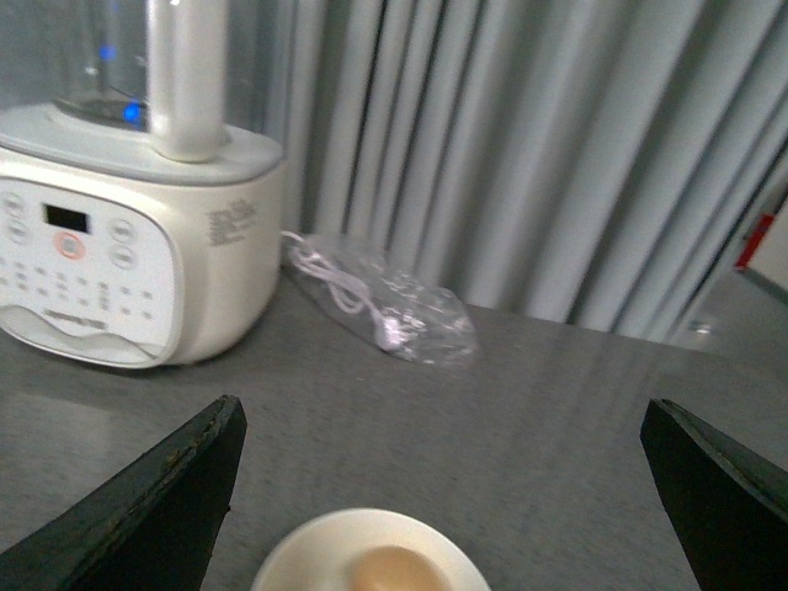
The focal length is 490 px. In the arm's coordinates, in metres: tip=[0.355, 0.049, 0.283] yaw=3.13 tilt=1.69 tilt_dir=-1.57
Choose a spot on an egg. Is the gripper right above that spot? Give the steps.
Egg: at (387, 566)
Where the gripper would land: below the image
Gap right in the image ~ 0.014 m
Gap up in the image ~ 0.092 m
Image right, in the arm's axes = (cos(yaw), sin(yaw)) = (cos(3.13), sin(3.13)) = (-1.000, 0.012)
Image up, in the arm's axes = (-sin(yaw), cos(yaw)) = (-0.012, -1.000)
Move = gap right * image right + gap up * image up = 0.014 * (-1.000, 0.012) + 0.092 * (-0.012, -1.000) = (-0.015, -0.092) m
New position = tip + move = (0.355, 0.049) + (-0.015, -0.092) = (0.340, -0.043) m
Length of the move = sqrt((-0.015)**2 + (-0.092)**2) = 0.093 m
Lined up (within 0.02 m)? 0.093 >= 0.02, so no
